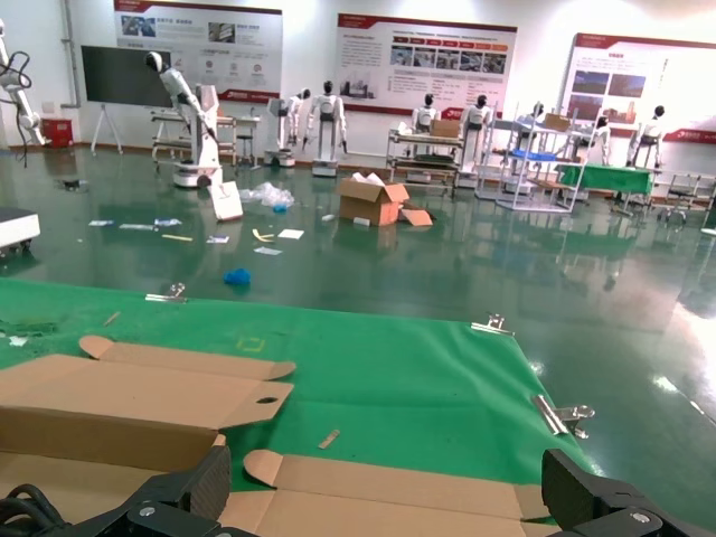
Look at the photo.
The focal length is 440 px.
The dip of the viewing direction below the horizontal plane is 19°.
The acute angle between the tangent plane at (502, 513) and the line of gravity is 84°.
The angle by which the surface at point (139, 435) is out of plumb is 8°.
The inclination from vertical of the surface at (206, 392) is 73°.
